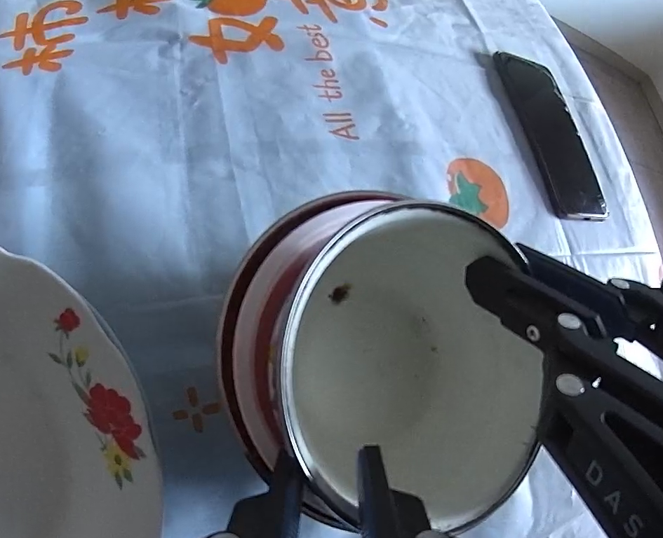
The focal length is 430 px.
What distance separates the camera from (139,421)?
0.127m

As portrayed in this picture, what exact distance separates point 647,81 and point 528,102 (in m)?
3.418

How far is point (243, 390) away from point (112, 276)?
99 mm

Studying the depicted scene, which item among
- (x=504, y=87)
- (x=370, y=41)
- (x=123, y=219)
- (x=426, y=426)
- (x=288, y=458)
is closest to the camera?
(x=288, y=458)

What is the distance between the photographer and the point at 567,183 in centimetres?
30.5

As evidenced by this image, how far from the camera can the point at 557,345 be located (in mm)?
107

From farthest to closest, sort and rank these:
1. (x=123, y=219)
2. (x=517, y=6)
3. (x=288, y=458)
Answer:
(x=517, y=6), (x=123, y=219), (x=288, y=458)

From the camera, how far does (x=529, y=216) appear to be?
0.282 m

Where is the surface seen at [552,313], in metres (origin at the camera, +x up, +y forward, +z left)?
(-0.011, 0.121, -0.069)

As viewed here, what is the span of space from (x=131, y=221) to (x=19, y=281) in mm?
69

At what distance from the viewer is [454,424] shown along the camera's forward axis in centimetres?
15.2

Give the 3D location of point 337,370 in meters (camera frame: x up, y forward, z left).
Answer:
(-0.037, 0.155, -0.002)

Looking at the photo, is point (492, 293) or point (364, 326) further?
point (364, 326)

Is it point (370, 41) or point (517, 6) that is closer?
point (370, 41)

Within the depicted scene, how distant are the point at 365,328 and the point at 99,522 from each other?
5.05 inches

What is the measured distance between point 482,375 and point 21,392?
186mm

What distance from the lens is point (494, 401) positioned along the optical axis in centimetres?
14.9

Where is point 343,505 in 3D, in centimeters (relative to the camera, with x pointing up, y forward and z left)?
(-6.6, 10.8, -0.3)

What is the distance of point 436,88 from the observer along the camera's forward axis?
0.290 metres

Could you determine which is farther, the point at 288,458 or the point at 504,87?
the point at 504,87

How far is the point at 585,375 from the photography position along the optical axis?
99 mm

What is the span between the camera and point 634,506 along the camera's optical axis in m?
0.061

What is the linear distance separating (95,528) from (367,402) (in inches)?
4.71
